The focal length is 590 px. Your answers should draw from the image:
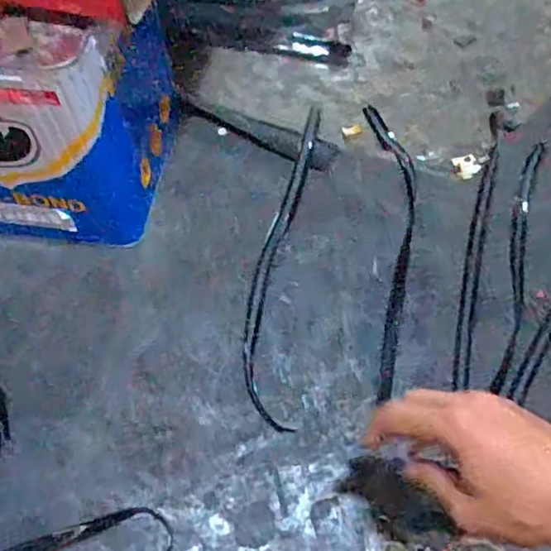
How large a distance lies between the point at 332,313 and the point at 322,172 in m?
0.19

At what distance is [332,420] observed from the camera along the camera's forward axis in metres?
0.59

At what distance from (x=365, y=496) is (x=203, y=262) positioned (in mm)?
307

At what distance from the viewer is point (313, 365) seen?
62.0 centimetres

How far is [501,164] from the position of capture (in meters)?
0.75

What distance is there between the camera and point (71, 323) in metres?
0.64

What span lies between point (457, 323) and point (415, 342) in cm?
5.3

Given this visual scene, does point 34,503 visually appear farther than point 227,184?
No

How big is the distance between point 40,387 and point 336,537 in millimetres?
326

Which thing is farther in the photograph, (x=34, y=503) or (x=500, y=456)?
(x=34, y=503)

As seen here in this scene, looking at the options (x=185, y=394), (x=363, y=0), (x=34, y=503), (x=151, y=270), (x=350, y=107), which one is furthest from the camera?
(x=363, y=0)

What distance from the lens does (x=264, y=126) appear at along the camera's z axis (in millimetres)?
744

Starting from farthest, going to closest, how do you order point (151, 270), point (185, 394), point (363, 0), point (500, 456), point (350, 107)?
point (363, 0), point (350, 107), point (151, 270), point (185, 394), point (500, 456)

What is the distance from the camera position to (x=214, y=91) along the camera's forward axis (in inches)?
31.59

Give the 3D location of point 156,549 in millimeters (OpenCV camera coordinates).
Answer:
(-105, 244, 520)

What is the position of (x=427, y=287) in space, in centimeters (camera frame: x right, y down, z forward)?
(17.1, 1.4, 65.8)

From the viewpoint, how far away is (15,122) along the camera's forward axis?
0.51 m

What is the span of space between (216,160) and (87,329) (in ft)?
0.85

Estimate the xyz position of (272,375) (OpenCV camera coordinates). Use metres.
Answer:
(-0.003, 0.104, 0.611)

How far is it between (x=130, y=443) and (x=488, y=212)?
48.4cm

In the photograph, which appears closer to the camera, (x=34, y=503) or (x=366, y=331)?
(x=34, y=503)

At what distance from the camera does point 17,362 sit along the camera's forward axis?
1.990ft

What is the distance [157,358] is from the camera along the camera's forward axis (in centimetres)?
62.1
